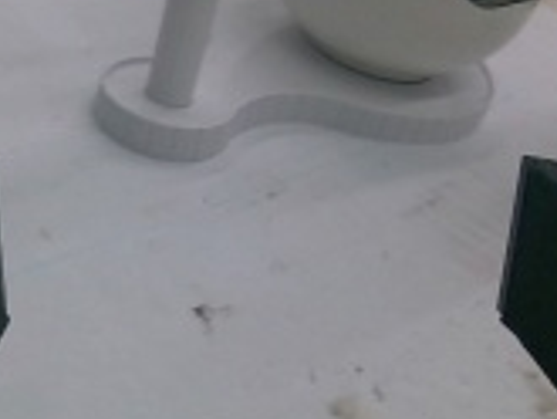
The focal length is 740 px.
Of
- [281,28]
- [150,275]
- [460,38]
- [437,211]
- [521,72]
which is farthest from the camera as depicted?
[521,72]

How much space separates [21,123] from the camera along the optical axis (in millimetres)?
279

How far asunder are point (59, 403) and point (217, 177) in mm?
126

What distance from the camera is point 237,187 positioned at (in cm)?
29.1

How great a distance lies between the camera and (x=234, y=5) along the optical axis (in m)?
0.404

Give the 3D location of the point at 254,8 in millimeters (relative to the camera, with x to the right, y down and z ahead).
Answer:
(-14, -111, 406)

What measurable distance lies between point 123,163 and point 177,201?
1.07 inches

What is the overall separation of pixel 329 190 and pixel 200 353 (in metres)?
0.112

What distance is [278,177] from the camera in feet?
1.002

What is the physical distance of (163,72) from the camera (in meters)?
0.292

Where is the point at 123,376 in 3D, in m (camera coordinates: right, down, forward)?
(-0.044, 0.047, 0.202)

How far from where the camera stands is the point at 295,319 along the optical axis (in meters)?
0.243

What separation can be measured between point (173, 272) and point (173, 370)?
41 mm

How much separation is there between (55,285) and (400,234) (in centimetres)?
14.1

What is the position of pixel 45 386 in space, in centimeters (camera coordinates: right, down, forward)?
(-6.3, 4.8, 19.1)

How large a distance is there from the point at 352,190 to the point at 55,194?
125 millimetres

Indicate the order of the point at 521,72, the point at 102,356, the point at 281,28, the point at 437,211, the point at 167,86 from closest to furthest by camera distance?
1. the point at 102,356
2. the point at 167,86
3. the point at 437,211
4. the point at 281,28
5. the point at 521,72

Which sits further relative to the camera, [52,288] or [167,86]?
[167,86]

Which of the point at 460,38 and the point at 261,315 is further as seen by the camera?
the point at 460,38

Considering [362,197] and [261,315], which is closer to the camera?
[261,315]

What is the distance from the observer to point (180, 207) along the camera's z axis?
0.269 metres

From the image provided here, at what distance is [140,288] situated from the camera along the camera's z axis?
0.230m

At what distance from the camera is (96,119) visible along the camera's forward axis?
296 millimetres
